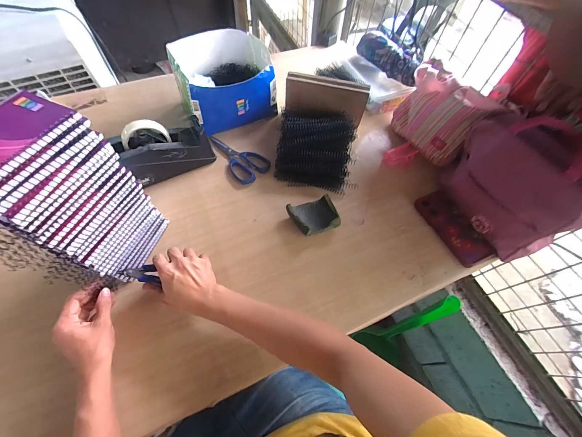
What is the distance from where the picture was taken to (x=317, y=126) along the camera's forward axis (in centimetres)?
58.9

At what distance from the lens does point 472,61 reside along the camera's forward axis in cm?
58.3

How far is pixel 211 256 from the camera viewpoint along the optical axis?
49.4 centimetres

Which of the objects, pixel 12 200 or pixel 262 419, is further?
pixel 262 419

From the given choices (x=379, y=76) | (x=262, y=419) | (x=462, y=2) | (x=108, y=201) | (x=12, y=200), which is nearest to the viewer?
(x=12, y=200)

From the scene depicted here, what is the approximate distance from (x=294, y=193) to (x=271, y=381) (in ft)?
1.37

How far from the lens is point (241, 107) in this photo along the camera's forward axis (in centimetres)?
62.1

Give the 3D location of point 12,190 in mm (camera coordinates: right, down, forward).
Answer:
(-267, -27, 252)

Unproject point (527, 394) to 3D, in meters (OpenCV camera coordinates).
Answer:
(0.683, 0.508, 0.759)

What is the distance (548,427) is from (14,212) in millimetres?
1230

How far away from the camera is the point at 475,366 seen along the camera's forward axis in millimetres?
867

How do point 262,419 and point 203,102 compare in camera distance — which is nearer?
point 262,419

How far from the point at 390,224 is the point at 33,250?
1.828 feet

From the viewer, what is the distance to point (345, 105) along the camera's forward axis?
649 mm

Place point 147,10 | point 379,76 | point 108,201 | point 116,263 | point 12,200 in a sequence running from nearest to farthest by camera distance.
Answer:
1. point 12,200
2. point 108,201
3. point 116,263
4. point 379,76
5. point 147,10

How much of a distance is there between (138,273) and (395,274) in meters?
0.46

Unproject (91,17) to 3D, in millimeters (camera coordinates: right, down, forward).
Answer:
(-1350, -1362, 1783)

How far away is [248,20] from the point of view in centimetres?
183.2

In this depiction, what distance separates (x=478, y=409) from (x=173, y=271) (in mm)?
1209

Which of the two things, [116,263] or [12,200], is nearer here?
[12,200]

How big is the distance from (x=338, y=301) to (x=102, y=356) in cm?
36.9

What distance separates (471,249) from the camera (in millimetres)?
518

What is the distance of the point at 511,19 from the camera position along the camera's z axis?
484 mm
